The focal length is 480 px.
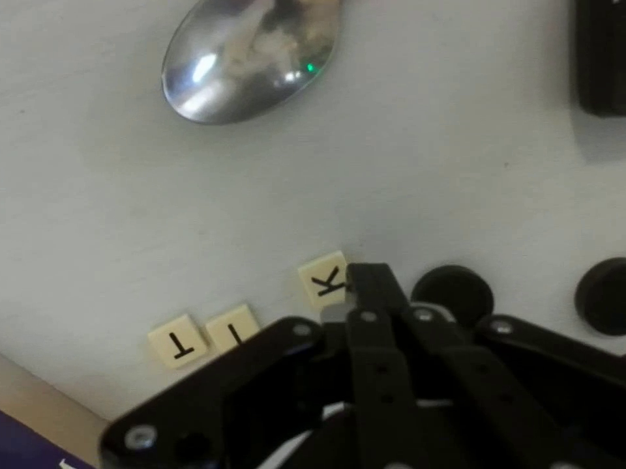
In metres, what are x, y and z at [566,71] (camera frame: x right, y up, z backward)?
(0.088, 0.057, -0.173)

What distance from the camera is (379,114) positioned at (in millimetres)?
172

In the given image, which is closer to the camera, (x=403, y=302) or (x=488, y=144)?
(x=403, y=302)

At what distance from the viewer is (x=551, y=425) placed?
0.265 feet

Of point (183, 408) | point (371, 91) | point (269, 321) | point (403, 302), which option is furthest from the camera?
point (269, 321)

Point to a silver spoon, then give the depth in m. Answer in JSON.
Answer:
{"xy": [249, 61], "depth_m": 0.143}

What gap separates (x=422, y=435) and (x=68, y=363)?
6.49 inches

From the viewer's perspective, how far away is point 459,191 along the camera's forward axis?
182mm

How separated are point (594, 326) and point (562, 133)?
79mm

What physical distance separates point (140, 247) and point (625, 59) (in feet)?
0.568

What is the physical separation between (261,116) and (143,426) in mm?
114

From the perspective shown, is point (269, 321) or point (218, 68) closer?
point (218, 68)

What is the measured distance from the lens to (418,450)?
0.074 meters

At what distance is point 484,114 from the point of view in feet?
0.574

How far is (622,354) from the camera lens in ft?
0.686

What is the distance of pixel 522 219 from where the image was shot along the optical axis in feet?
0.615

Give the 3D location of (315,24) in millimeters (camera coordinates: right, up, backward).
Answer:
(1, 65, -148)

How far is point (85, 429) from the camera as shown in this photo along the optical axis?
18.7cm

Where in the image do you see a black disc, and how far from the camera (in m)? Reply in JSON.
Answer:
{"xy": [456, 294], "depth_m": 0.189}
